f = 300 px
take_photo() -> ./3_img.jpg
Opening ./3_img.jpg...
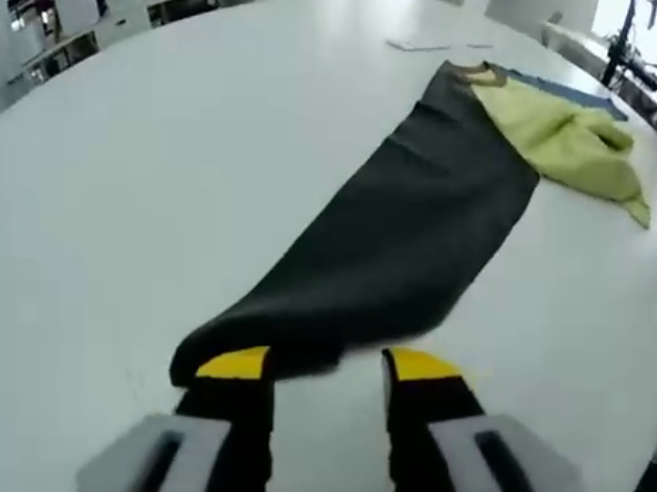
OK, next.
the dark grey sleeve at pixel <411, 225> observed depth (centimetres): 19.5
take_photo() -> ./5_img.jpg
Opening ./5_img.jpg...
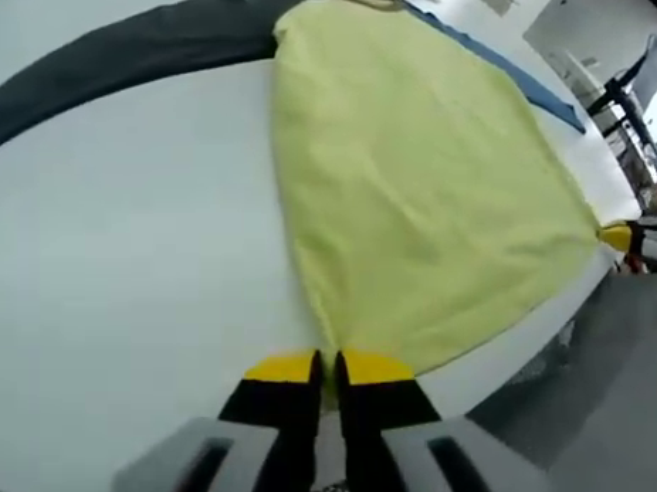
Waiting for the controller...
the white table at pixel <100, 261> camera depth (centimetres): 11.1
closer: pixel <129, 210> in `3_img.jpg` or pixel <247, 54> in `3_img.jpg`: pixel <129, 210> in `3_img.jpg`
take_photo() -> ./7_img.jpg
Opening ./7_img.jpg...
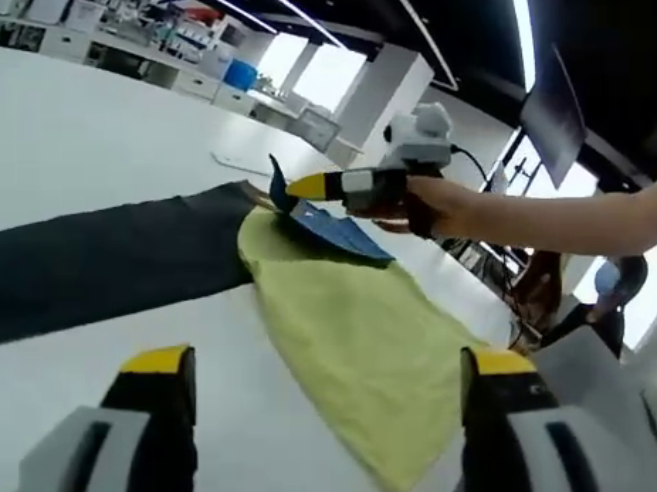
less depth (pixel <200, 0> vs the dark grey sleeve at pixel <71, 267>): dark grey sleeve at pixel <71, 267>
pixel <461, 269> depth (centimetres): 88.3
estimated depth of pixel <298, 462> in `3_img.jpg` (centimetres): 11.5
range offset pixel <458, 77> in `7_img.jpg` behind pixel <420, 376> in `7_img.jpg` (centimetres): 384.6
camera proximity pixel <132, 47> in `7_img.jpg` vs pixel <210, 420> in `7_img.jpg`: pixel <210, 420> in `7_img.jpg`
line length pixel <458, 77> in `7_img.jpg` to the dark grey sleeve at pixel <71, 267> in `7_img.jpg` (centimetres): 546.5
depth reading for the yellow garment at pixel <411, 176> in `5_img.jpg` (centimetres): 18.4
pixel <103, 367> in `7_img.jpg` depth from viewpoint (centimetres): 12.7
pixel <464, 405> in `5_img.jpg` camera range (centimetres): 13.8
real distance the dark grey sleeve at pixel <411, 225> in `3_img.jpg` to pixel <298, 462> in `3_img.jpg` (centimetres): 15.8
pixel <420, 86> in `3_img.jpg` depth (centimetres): 31.7
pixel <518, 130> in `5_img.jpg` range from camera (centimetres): 27.2
